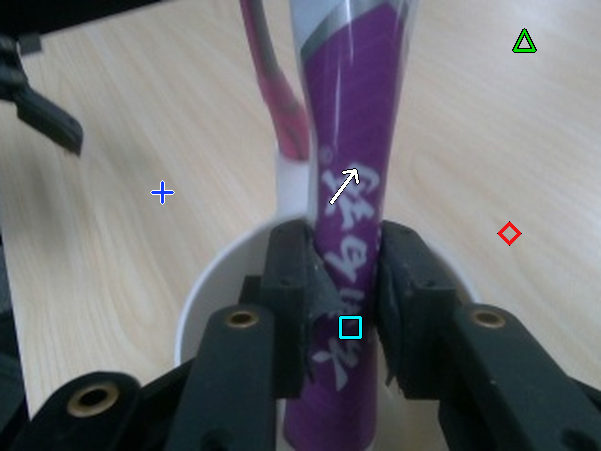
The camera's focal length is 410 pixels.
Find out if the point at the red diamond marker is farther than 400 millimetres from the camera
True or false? false
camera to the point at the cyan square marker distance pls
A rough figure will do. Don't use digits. eighty-two millimetres
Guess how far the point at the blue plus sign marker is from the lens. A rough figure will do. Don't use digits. two hundred seventy-two millimetres
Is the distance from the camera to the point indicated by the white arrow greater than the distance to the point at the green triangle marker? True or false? false
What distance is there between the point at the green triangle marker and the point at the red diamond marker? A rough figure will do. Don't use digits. two hundred forty-one millimetres
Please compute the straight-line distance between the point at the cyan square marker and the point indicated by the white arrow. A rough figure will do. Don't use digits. thirty-two millimetres
